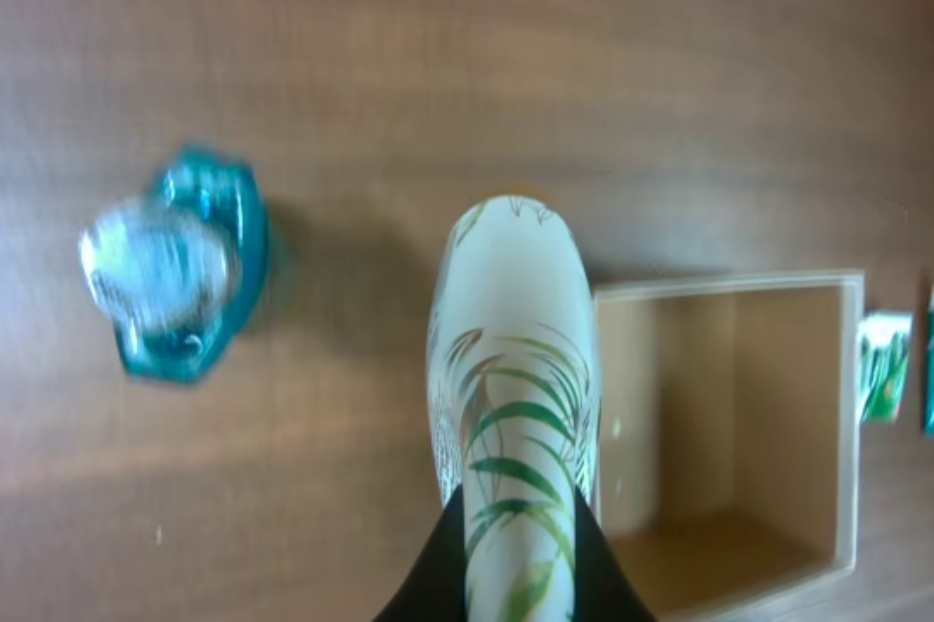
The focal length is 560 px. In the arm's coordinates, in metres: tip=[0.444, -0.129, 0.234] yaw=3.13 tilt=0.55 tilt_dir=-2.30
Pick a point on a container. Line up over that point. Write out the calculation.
Container: at (728, 414)
Spot straight below the gripper: (359, 348)
Offset right in the image ≈ 0.274 m
Offset up in the image ≈ -0.061 m
Image right, in the arm's axes = (cos(yaw), sin(yaw)) = (cos(3.13), sin(3.13)) = (-1.000, 0.012)
Image up, in the arm's axes = (-sin(yaw), cos(yaw)) = (-0.012, -1.000)
Move = offset right · image right + offset up · image up = 0.274 · (-1.000, 0.012) + (-0.061) · (-0.012, -1.000) = (-0.273, 0.064) m
Target = tip + move = (0.444, -0.129) + (-0.273, 0.064) = (0.171, -0.065) m
Length of the move = √((-0.273)² + 0.064²) = 0.280 m
Lined up to begin with (within 0.02 m)? 0.280 ≥ 0.02, so no
